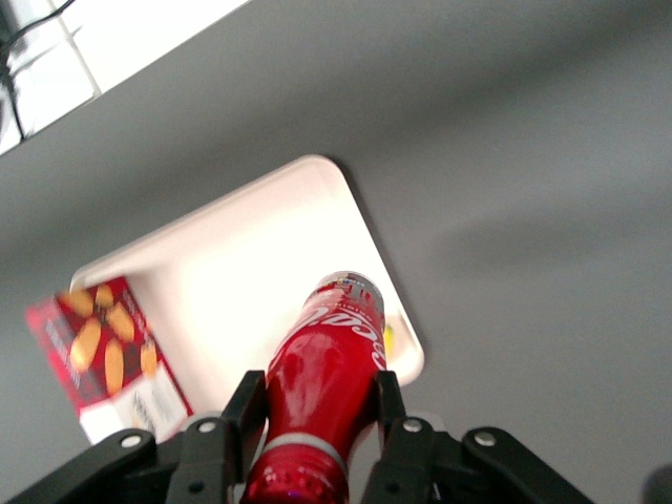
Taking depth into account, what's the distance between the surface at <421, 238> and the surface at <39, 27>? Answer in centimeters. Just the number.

46.8

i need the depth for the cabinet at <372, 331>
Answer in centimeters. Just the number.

Cabinet not visible

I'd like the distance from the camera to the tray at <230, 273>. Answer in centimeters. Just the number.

44.8

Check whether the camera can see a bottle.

Yep

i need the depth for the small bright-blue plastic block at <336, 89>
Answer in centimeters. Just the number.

Not visible

